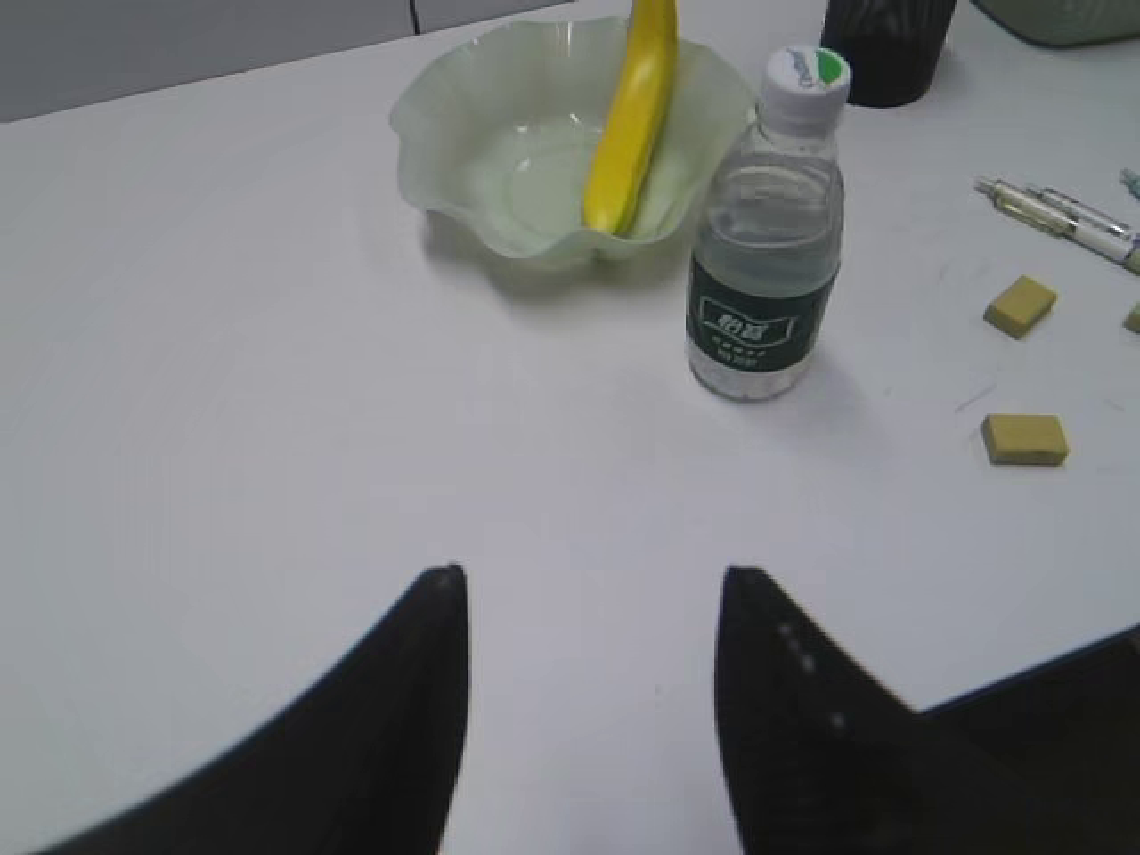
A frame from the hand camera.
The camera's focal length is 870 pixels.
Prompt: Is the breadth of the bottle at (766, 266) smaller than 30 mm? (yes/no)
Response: No.

